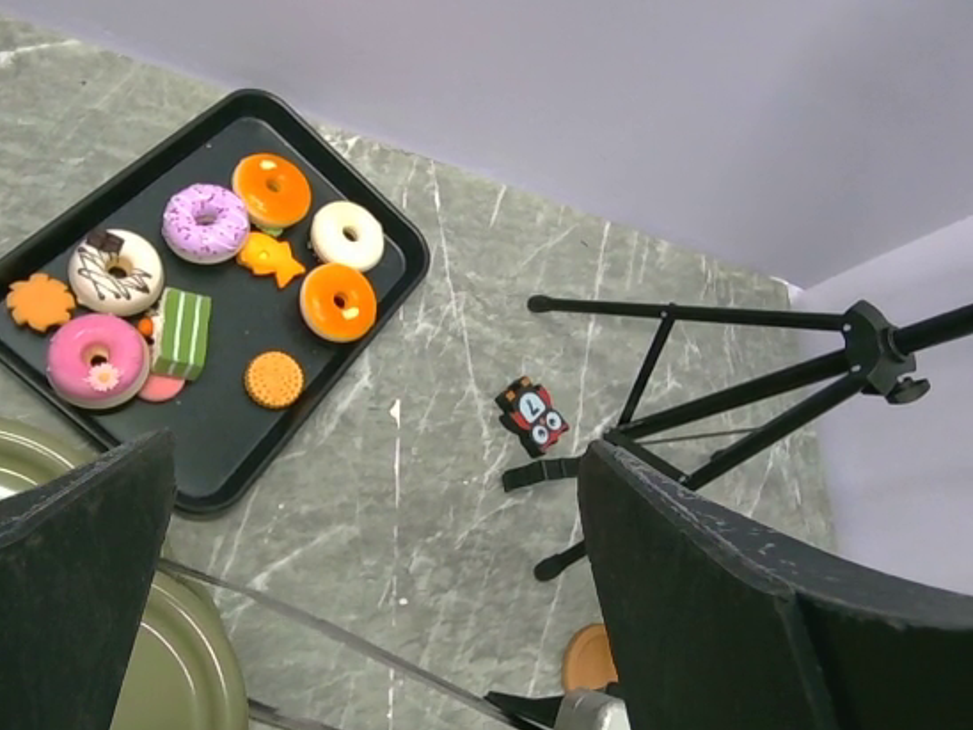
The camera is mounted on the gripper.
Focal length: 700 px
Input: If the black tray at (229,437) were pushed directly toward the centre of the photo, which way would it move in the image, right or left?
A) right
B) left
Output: A)
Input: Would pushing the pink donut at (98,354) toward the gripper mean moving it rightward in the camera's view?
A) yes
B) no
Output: A)
